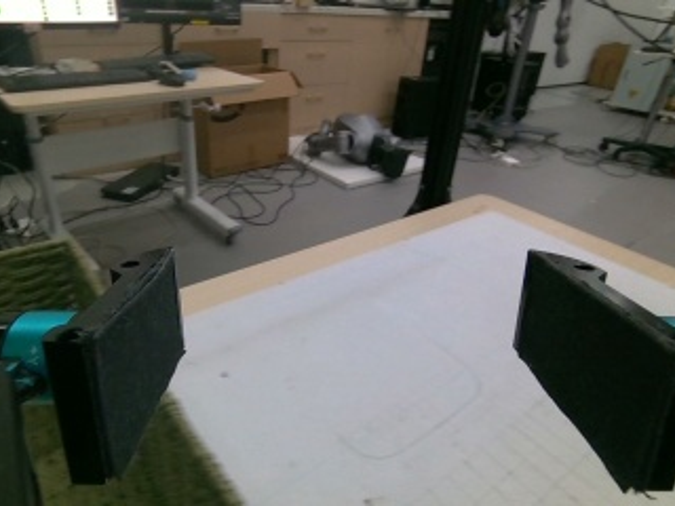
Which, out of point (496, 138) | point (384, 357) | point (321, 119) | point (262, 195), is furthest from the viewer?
point (496, 138)

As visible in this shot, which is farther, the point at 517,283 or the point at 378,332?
the point at 517,283

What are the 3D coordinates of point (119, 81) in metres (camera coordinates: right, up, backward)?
(-0.716, 0.564, -1.445)

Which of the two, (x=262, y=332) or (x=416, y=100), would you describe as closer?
(x=262, y=332)

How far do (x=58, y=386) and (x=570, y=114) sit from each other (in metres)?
5.120

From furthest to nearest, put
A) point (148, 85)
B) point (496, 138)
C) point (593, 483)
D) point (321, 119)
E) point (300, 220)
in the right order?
point (496, 138), point (321, 119), point (300, 220), point (148, 85), point (593, 483)

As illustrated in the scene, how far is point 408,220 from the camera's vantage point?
73.9 cm

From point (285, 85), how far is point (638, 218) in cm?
196.6

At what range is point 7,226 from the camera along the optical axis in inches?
71.10

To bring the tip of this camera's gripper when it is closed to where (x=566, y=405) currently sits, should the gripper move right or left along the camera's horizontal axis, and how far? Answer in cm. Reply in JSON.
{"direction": "right", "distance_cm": 4.1}

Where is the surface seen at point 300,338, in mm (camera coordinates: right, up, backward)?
(-36, -82, -439)

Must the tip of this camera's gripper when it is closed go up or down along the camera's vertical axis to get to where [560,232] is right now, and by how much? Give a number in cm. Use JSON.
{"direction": "up", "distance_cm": 3.7}

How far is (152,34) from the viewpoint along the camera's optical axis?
2.249 meters

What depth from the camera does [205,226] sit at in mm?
1998

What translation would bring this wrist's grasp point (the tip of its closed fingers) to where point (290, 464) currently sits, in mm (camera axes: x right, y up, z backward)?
(-35, -142, -207)

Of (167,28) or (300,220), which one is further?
(300,220)

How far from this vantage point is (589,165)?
3175 mm

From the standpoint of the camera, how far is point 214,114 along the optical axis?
231.8cm

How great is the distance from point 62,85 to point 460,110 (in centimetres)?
124.8

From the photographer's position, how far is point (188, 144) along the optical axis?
192.5cm

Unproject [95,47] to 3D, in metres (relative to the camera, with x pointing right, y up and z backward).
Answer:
(-1.163, 0.991, -2.111)

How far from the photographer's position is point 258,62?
2679 millimetres

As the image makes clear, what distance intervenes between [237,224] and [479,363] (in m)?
1.572

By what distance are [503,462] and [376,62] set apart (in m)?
3.335

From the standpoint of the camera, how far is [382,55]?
3.318 meters

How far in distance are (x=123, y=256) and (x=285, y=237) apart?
66.4 centimetres

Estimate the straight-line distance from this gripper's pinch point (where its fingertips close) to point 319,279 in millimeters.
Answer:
415
